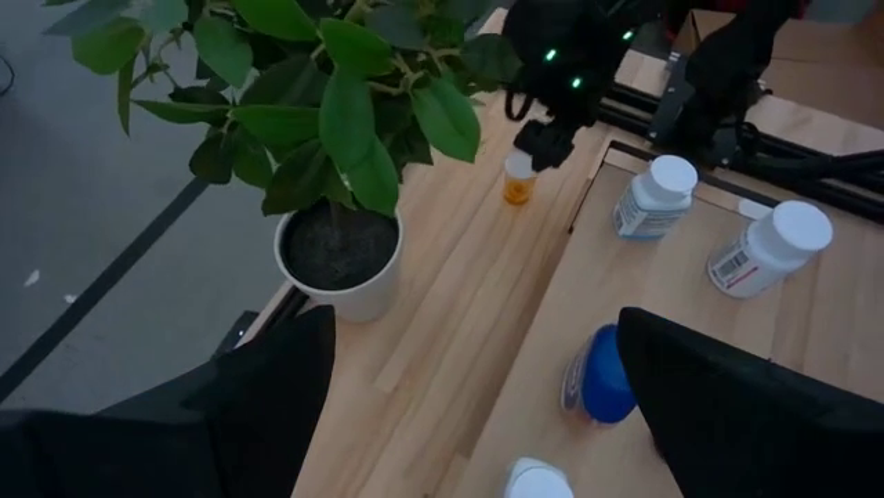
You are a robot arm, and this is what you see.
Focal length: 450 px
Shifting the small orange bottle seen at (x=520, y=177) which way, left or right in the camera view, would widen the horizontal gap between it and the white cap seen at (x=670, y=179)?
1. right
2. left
2. left
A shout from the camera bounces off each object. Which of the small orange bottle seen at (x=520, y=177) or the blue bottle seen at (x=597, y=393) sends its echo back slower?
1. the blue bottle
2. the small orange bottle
2. the small orange bottle
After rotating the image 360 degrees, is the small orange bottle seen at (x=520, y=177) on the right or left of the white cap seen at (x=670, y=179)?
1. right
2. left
2. left
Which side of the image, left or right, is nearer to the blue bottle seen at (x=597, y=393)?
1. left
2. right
2. right
